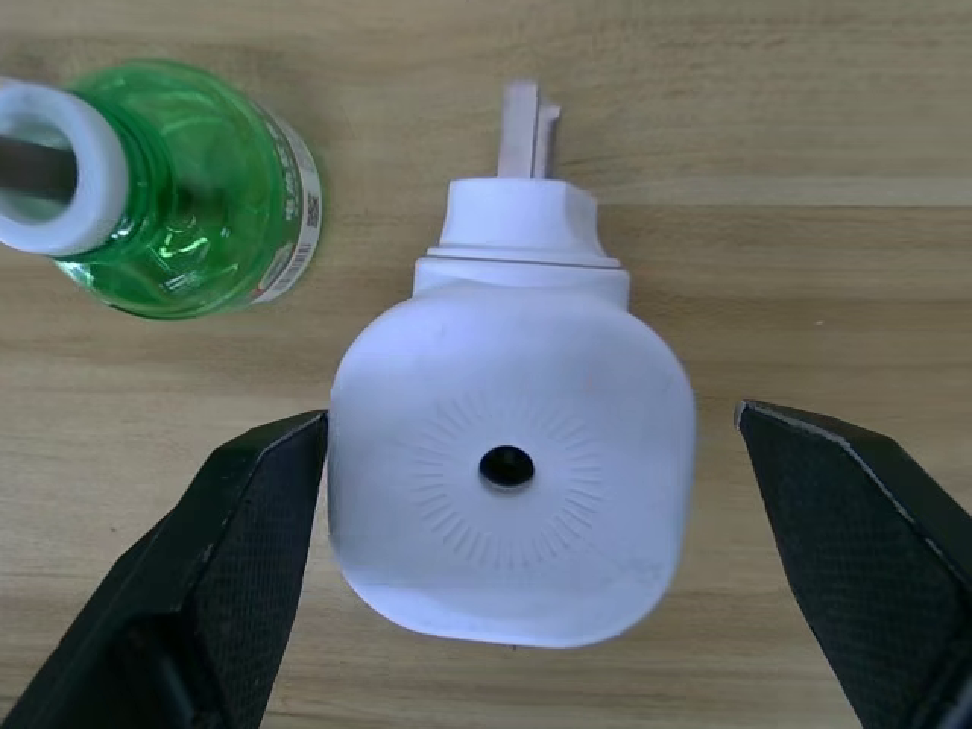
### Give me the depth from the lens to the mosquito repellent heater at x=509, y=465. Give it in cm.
8.9

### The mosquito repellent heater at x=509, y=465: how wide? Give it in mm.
50

